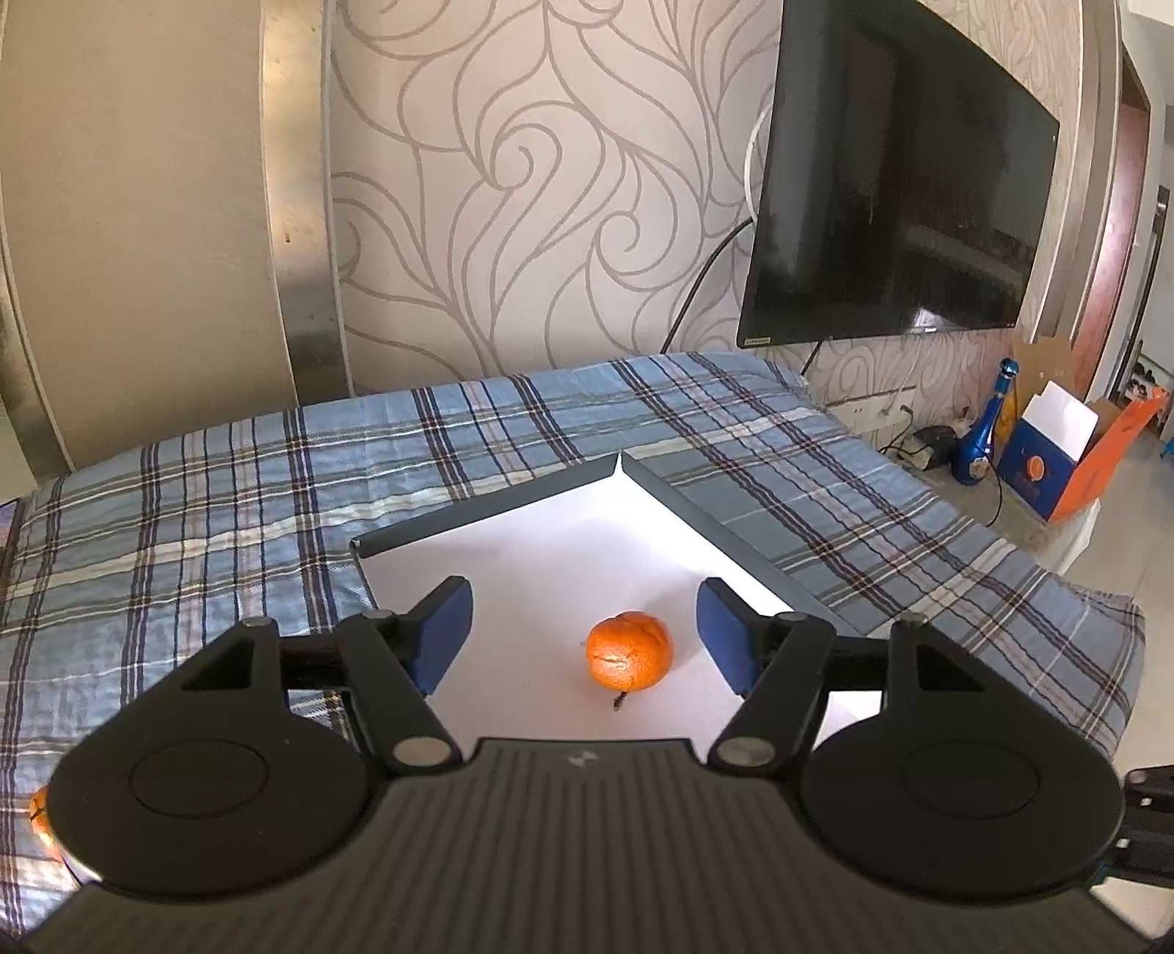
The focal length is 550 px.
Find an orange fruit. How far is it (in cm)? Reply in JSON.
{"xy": [629, 647], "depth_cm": 22.7}
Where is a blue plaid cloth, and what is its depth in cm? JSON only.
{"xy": [136, 558], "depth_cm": 27.4}
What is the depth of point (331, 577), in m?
0.289
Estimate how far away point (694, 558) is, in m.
0.304
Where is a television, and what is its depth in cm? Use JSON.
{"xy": [910, 160], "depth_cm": 59.6}
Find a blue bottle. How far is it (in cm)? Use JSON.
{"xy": [972, 461], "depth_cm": 103.3}
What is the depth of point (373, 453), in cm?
38.4
